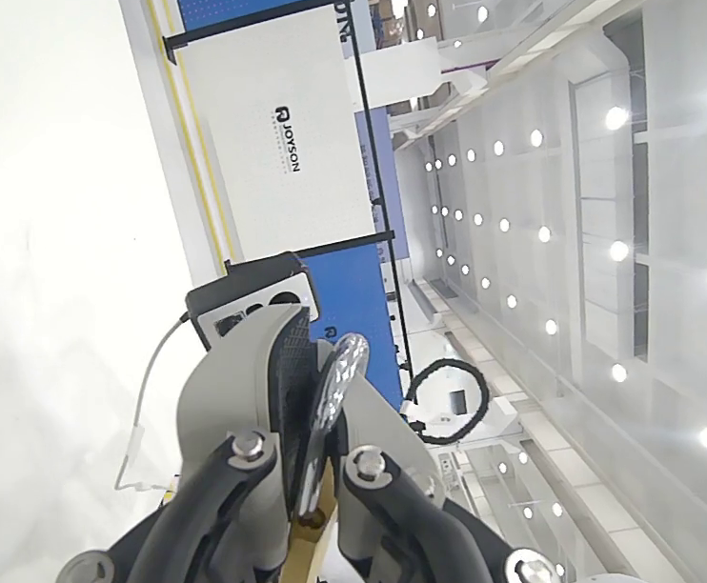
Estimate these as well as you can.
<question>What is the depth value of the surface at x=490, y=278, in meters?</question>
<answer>roughly 7.87 meters</answer>
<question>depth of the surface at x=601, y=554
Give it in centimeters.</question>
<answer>roughly 527 centimeters</answer>
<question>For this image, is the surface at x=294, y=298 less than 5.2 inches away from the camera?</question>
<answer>nope</answer>
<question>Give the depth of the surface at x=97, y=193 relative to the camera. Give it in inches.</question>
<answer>roughly 18 inches</answer>
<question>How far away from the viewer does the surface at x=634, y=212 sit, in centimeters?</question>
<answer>roughly 516 centimeters</answer>
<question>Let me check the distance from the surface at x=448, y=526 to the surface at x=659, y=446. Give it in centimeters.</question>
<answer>roughly 632 centimeters</answer>
